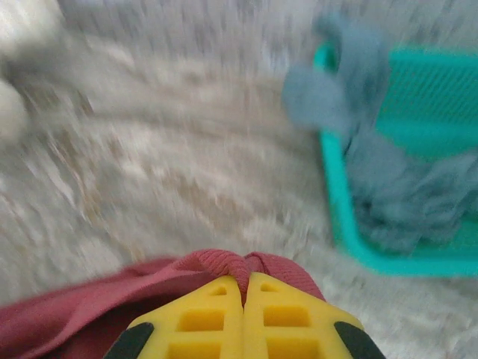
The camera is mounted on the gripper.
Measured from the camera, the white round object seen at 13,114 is 0.297 m away.
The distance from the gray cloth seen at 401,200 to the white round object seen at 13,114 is 0.425 m.
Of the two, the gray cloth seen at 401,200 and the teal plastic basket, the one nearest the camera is the gray cloth.
